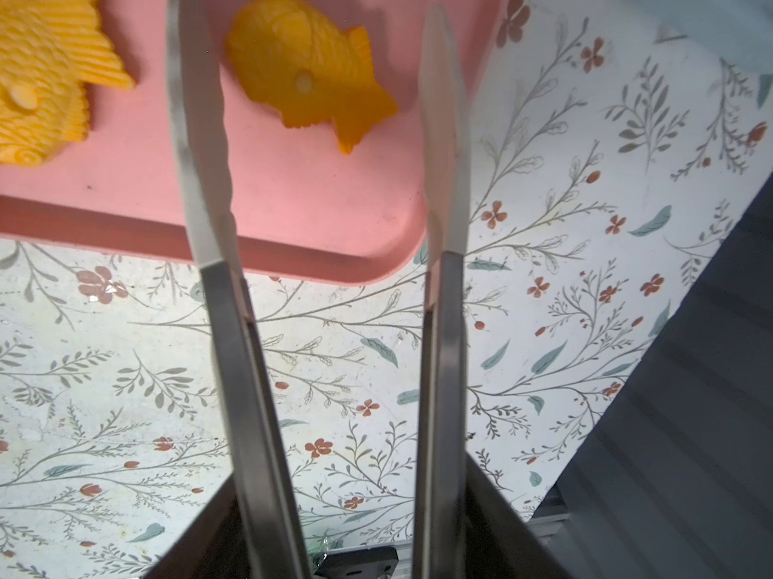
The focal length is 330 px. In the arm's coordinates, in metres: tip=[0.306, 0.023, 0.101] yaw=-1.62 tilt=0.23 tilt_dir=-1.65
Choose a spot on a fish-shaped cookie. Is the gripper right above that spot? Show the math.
Fish-shaped cookie: at (13, 63)
Where the gripper would land: (324, 302)
Gap right in the picture: about -0.090 m
Gap up in the picture: about 0.099 m
Picture right, in the arm's axes = (cos(yaw), sin(yaw)) = (cos(-1.62), sin(-1.62)) = (-0.049, -0.999)
Picture up, in the arm's axes = (-sin(yaw), cos(yaw)) = (0.999, -0.049)
Move = gap right * picture right + gap up * picture up = -0.090 * (-0.049, -0.999) + 0.099 * (0.999, -0.049) = (0.103, 0.085) m
New position = tip + move = (0.306, 0.023) + (0.103, 0.085) = (0.409, 0.108) m
Length of the move = sqrt(0.103^2 + 0.085^2) = 0.134 m
Lined up (within 0.02 m)? 0.134 >= 0.02, so no
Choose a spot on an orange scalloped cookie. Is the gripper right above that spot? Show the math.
Orange scalloped cookie: at (303, 67)
Where the gripper would land: (324, 302)
Gap right in the picture: about -0.005 m
Gap up in the picture: about 0.100 m
Picture right, in the arm's axes = (cos(yaw), sin(yaw)) = (cos(-1.62), sin(-1.62)) = (-0.049, -0.999)
Picture up, in the arm's axes = (-sin(yaw), cos(yaw)) = (0.999, -0.049)
Move = gap right * picture right + gap up * picture up = -0.005 * (-0.049, -0.999) + 0.100 * (0.999, -0.049) = (0.100, 0.000) m
New position = tip + move = (0.306, 0.023) + (0.100, 0.000) = (0.406, 0.023) m
Length of the move = sqrt(0.100^2 + 0.000^2) = 0.100 m
Lined up (within 0.02 m)? 0.100 >= 0.02, so no
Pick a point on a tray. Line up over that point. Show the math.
Tray: at (329, 212)
Where the gripper would land: (324, 302)
Gap right in the picture: about 0.005 m
Gap up in the picture: about 0.048 m
Picture right, in the arm's axes = (cos(yaw), sin(yaw)) = (cos(-1.62), sin(-1.62)) = (-0.049, -0.999)
Picture up, in the arm's axes = (-sin(yaw), cos(yaw)) = (0.999, -0.049)
Move = gap right * picture right + gap up * picture up = 0.005 * (-0.049, -0.999) + 0.048 * (0.999, -0.049) = (0.048, -0.007) m
New position = tip + move = (0.306, 0.023) + (0.048, -0.007) = (0.354, 0.016) m
Length of the move = sqrt(0.048^2 + (-0.007)^2) = 0.049 m
Lined up already (within 0.02 m)? 0.049 >= 0.02, so no
